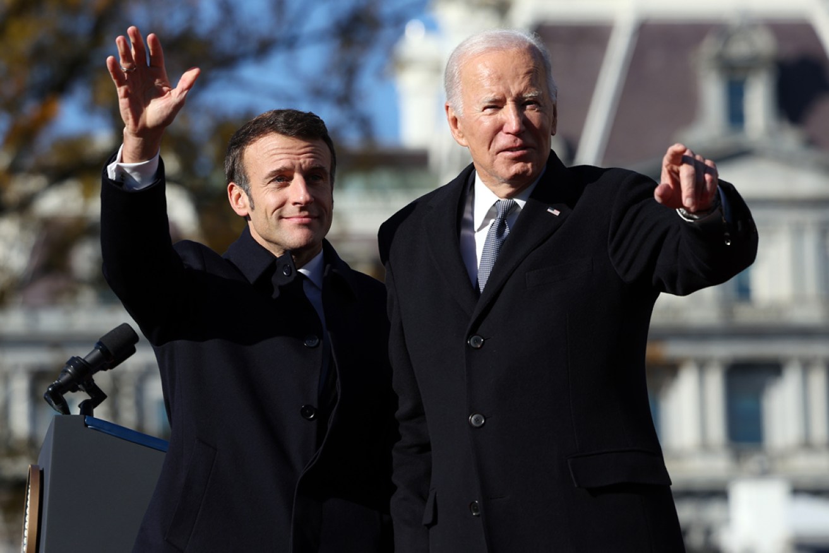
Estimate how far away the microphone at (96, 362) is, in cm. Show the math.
Edge pixels: (128, 323), (60, 414)
Real size parallel to the image plane ~ 30.7 cm
Apparent size = sqrt((128 - 60)**2 + (414 - 323)**2) = 114 px
Focal length ~ 3580 px
Depth = focal length * real size / apparent size = 3580 * 30.7 / 114 = 964.1 cm
